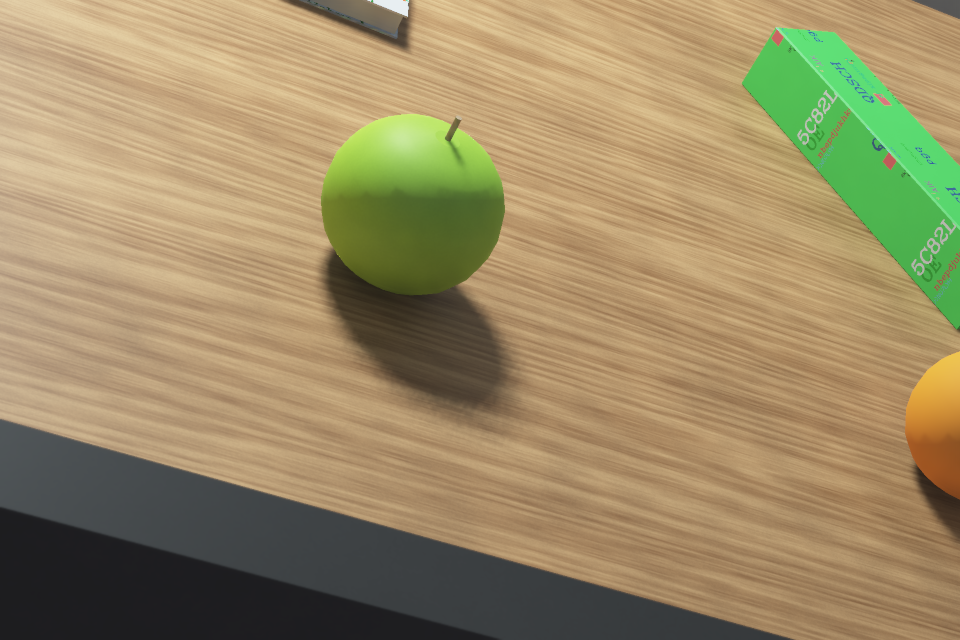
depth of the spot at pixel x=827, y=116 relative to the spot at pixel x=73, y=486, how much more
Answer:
70 cm
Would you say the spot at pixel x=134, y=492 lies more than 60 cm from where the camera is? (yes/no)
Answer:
No
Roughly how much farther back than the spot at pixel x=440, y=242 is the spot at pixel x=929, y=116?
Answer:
39 cm
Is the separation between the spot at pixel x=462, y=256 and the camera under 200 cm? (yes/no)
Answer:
Yes
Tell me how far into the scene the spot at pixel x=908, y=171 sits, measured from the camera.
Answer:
100 cm
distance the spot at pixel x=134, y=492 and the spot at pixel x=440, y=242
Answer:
43 cm
